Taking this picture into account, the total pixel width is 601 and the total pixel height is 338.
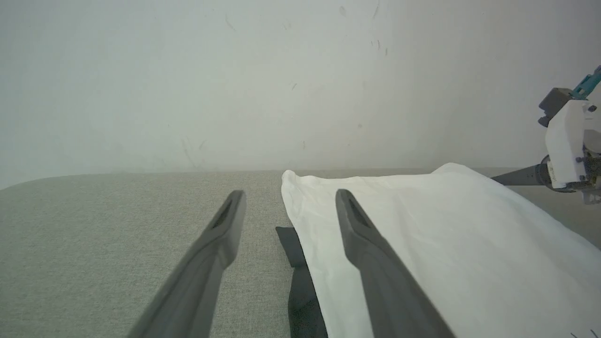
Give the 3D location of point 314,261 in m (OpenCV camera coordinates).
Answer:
(0.014, 0.088, 0.204)

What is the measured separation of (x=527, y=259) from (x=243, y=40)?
1.646ft

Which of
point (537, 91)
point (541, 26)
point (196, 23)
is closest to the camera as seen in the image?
point (196, 23)

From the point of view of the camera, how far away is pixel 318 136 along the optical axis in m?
0.531

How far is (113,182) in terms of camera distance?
35.5 cm

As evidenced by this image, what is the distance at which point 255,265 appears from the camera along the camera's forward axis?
21.2 centimetres

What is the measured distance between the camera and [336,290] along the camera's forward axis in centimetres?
18.2

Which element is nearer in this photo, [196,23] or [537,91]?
[196,23]

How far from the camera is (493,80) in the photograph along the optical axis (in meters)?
0.506

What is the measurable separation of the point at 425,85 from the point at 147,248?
563 mm

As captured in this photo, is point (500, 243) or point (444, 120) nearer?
point (500, 243)

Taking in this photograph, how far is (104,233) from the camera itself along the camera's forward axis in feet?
0.804

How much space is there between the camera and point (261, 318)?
0.170m

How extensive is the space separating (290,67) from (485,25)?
402 millimetres

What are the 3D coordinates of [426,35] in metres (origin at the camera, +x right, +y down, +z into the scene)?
(0.249, -0.248, 0.445)

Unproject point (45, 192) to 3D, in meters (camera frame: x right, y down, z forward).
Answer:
(-0.376, 0.046, 0.324)

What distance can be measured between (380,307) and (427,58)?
0.535 meters

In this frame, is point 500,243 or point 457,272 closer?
point 457,272

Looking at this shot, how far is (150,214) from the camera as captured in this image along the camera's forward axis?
0.913 ft

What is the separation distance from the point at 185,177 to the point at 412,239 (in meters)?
0.340

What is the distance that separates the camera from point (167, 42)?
0.407 meters

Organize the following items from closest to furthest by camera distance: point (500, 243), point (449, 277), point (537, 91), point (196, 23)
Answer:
point (449, 277) → point (500, 243) → point (196, 23) → point (537, 91)

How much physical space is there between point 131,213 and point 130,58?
0.305 m
